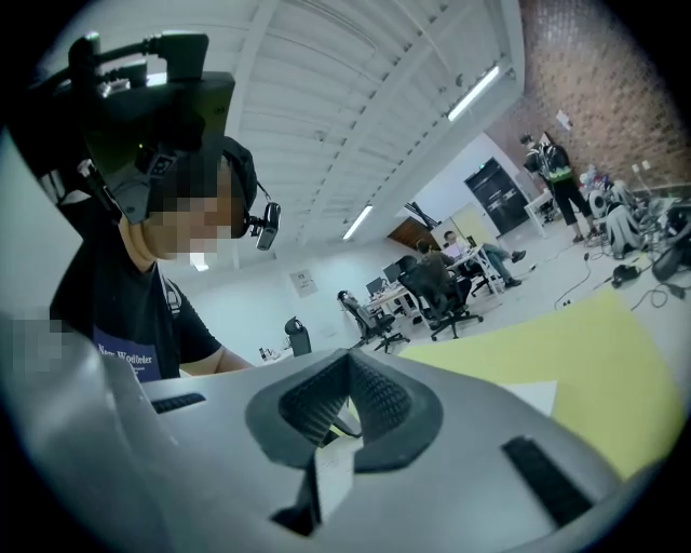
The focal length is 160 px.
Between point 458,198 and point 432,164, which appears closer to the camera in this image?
point 432,164

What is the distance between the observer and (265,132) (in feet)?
4.402

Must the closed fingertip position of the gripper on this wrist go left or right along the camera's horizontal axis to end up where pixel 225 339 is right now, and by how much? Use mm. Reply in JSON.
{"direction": "left", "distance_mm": 2285}

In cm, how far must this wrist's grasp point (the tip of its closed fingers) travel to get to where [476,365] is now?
35.7

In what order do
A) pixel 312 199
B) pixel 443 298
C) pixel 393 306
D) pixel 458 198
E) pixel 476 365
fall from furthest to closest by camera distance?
pixel 458 198 → pixel 393 306 → pixel 312 199 → pixel 443 298 → pixel 476 365

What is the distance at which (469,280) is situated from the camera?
5.867 ft

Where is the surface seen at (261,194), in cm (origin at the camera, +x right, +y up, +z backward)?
(-127.4, 116.6, -216.1)

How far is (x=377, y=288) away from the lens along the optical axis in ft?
13.038

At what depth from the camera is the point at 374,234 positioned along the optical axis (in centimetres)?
513.2

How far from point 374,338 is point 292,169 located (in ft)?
12.098

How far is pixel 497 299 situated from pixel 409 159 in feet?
10.002

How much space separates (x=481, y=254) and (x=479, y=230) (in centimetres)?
337.7

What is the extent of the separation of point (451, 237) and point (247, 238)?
12.176 feet

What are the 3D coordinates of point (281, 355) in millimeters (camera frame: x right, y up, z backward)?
(-998, -1286, -2242)

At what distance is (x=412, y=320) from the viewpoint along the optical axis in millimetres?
3150

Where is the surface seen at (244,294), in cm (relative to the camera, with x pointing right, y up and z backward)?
(-211.7, -46.1, -305.1)

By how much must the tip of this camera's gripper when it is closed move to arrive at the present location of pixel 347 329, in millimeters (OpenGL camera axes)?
(25, -1300, -3577)

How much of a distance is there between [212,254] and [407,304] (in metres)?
4.301

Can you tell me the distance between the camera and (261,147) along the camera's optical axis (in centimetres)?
149.3

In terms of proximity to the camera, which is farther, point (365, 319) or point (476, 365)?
point (365, 319)

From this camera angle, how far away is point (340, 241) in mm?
4742

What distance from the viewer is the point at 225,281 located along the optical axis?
9.692 feet

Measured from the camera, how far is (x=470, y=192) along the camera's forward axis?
6.096m

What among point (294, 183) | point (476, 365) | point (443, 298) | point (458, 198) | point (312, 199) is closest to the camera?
point (476, 365)

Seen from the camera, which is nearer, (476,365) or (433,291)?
(476,365)

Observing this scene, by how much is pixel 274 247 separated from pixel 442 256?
3.469 meters

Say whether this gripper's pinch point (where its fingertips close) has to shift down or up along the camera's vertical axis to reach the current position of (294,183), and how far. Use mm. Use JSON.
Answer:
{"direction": "up", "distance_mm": 1440}
